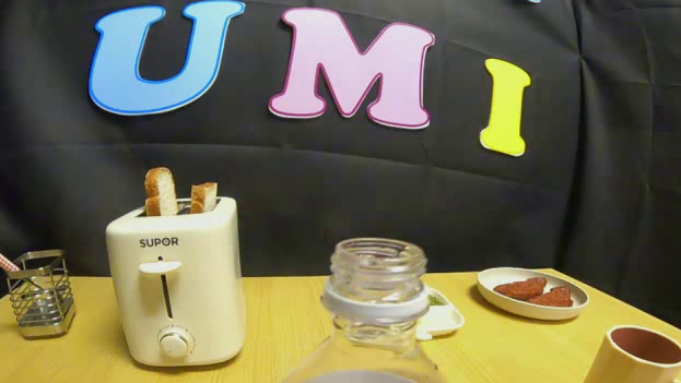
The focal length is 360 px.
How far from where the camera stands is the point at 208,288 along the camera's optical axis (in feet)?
0.942

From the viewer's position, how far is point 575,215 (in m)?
0.940

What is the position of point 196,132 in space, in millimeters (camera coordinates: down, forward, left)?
(-134, 611, 259)

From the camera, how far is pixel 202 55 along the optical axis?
606 millimetres

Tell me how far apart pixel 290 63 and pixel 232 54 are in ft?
0.378

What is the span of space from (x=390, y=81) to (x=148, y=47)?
49.9 centimetres

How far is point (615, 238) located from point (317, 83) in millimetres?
936

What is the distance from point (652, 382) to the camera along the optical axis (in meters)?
0.143

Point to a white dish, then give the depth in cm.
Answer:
(441, 314), 42.3 cm

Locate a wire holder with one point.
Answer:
(43, 295)

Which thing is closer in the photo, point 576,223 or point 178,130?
point 178,130

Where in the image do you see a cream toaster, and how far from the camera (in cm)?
[174, 282], 27.4 cm

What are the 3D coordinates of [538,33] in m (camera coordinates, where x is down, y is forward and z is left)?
(-0.608, 0.883, -0.575)

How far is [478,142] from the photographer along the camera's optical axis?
811 mm

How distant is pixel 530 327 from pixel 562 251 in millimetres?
684

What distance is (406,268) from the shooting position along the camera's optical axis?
0.091m

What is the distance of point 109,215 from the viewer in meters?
0.558

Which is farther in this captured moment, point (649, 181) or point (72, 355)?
point (649, 181)

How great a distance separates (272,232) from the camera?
2.176ft
